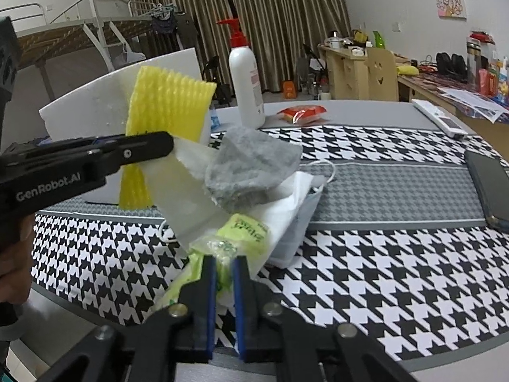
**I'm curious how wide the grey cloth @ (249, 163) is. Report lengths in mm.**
49

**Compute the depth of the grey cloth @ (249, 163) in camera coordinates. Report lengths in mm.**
162

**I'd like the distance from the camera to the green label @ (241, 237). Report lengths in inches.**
5.6

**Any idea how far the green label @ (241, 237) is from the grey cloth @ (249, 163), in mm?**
51

